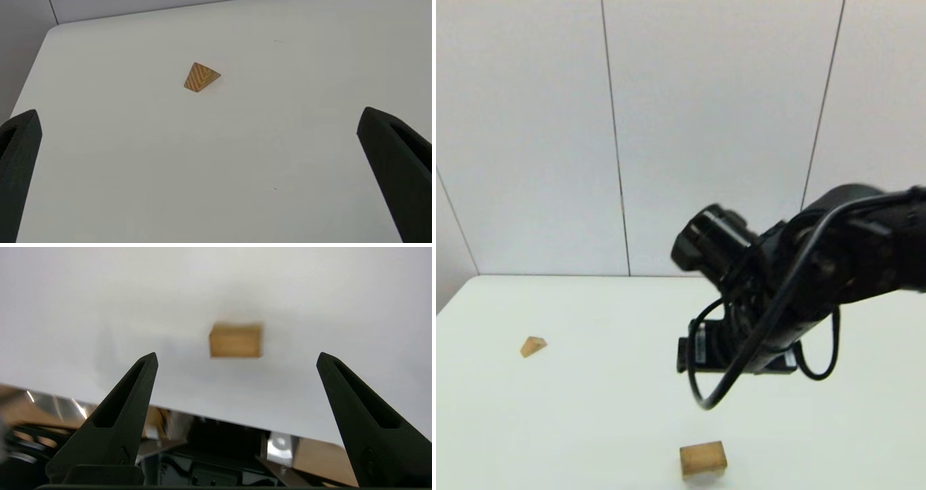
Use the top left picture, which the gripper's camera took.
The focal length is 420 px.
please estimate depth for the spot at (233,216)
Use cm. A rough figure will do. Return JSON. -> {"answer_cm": 39}
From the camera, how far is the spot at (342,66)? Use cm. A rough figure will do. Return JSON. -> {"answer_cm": 56}
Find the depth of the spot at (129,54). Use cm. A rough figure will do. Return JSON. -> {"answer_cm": 63}
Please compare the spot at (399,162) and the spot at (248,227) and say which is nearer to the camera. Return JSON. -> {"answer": "spot at (399,162)"}
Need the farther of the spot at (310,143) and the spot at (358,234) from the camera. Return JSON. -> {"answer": "spot at (310,143)"}
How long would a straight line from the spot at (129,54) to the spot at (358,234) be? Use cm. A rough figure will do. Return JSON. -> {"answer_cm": 41}
